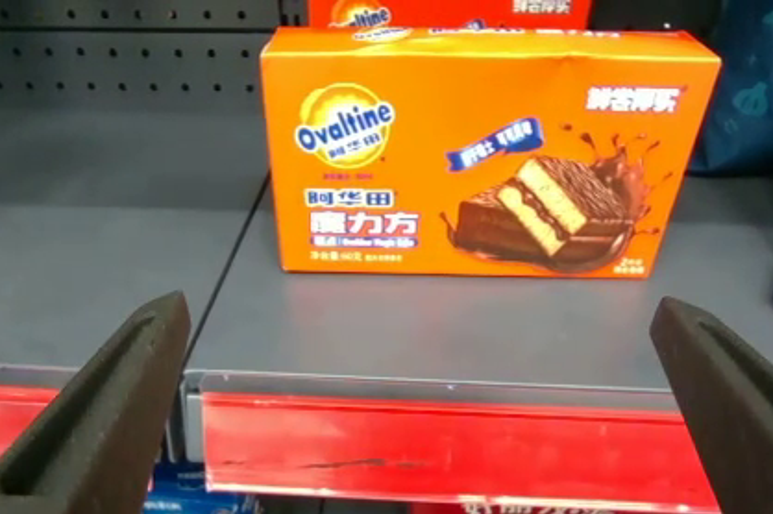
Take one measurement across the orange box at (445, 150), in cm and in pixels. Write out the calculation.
True size ≈ 18.3 cm
Endpoints: (268, 147), (688, 156)
Size in the image = √((688 − 268)² + (156 − 147)²) = 420 px
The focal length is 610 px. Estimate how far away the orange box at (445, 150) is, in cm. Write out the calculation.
Distance = focal length × true size ÷ size in the image = 610 × 18.3 ÷ 420 = 26.6 cm
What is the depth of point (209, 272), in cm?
29.8
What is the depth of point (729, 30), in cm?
38.1
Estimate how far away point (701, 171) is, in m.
0.39
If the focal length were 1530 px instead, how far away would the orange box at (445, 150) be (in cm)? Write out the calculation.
Distance = focal length × true size ÷ size in the image = 1530 × 18.3 ÷ 420 = 66.7 cm
